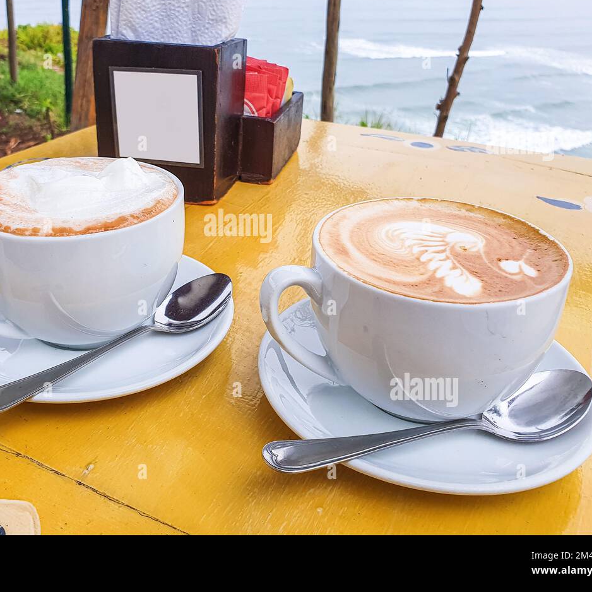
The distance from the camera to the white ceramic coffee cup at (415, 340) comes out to 329 millimetres.
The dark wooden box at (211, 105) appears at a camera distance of 588 millimetres.
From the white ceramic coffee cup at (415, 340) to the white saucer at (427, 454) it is 48 millimetres.
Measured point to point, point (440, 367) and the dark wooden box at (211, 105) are 315 millimetres apart.
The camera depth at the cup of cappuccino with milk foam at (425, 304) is 323 millimetres.
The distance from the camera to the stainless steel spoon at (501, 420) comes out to 351 millimetres.
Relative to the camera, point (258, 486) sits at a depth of 340 millimetres.
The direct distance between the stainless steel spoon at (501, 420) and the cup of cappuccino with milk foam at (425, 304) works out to 70 millimetres.
